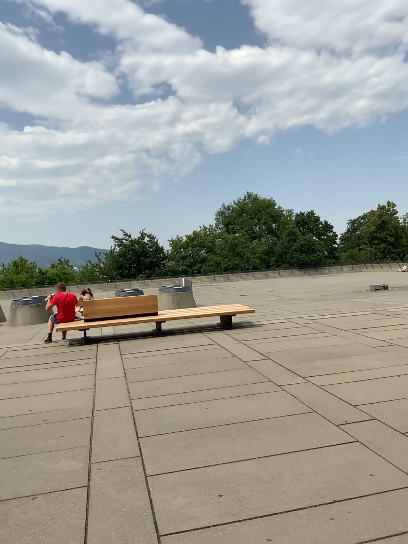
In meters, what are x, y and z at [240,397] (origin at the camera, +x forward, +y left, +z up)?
(4.80, -0.37, -1.35)

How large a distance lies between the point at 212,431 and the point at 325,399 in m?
1.31

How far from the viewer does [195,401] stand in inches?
187

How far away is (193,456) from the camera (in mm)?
3447

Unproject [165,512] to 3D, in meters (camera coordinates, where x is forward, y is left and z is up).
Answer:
(2.74, 0.24, -1.46)

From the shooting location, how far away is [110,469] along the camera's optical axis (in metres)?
3.34

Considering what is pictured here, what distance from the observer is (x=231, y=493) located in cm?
290

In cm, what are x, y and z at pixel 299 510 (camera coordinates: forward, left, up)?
(267, -56, -141)

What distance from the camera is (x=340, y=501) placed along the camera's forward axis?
2729 mm

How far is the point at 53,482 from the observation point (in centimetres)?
319

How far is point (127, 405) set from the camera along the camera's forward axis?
4.77m

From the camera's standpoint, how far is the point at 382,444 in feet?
11.3

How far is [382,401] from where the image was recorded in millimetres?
4359

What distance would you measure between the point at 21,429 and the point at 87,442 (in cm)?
79
